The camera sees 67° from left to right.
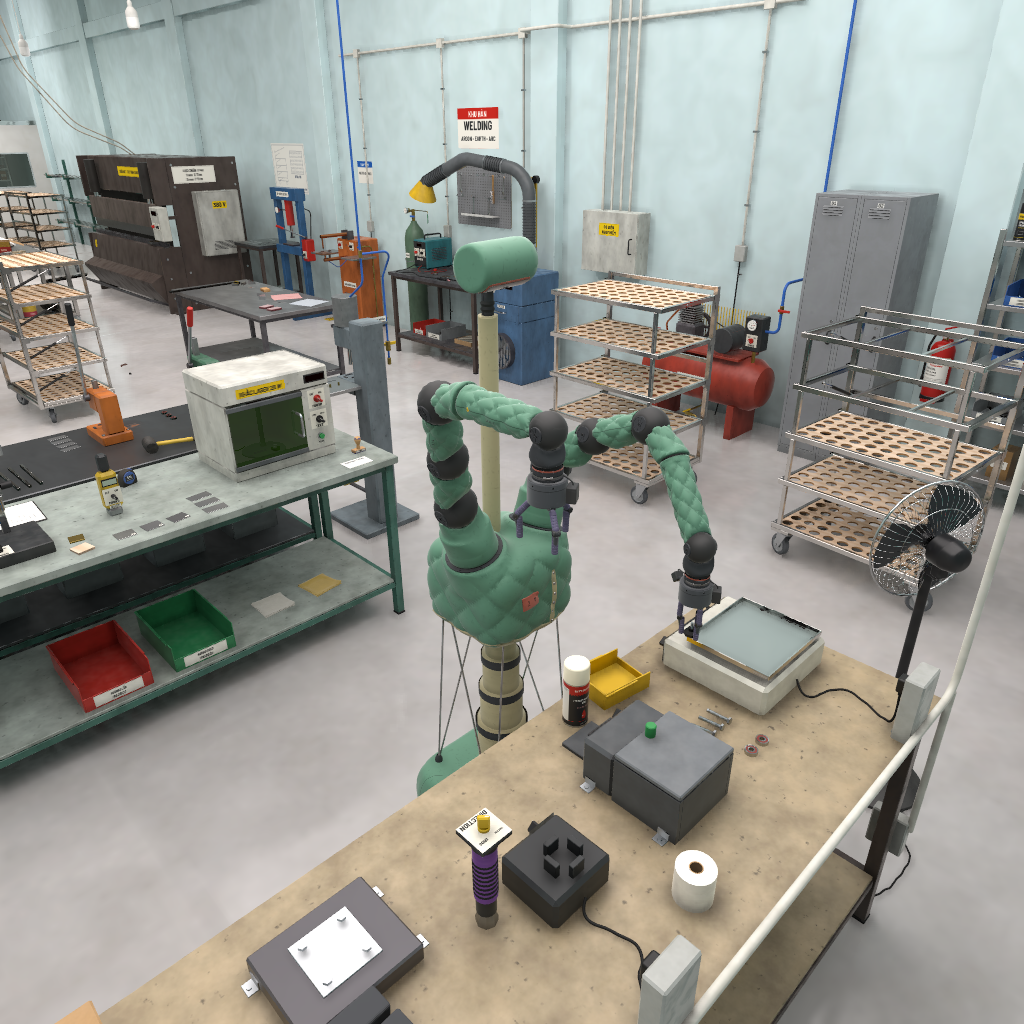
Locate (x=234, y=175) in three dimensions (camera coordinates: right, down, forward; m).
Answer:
(-3.723, -4.514, 10.344)

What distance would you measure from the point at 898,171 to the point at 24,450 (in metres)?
5.38

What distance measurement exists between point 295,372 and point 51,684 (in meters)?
1.59

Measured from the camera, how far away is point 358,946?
1.36 metres

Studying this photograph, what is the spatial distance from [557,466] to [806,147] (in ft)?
16.48

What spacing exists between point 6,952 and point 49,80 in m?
18.21

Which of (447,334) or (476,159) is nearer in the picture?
(476,159)

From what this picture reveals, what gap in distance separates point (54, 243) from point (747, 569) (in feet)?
45.91

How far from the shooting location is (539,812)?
1.68m

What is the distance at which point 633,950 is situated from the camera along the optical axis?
4.568 feet

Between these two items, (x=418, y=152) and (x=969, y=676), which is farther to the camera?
(x=418, y=152)

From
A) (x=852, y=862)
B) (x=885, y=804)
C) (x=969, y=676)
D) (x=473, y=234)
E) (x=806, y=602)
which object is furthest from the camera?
(x=473, y=234)

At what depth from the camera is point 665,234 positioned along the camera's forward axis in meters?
6.44

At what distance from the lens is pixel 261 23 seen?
9.63m

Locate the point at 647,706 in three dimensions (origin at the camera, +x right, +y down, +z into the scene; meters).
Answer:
(0.317, 0.455, 1.802)

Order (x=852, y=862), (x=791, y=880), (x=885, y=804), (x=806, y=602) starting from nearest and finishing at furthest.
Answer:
(x=791, y=880)
(x=885, y=804)
(x=852, y=862)
(x=806, y=602)

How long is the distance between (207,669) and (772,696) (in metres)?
2.31

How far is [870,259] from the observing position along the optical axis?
489.4cm

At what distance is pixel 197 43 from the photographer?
10.88 m

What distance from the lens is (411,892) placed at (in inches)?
59.13

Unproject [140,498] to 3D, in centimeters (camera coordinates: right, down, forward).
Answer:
(-151.0, -5.5, 313.3)

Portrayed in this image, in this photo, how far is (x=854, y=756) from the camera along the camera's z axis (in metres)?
1.82

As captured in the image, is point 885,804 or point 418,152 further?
point 418,152
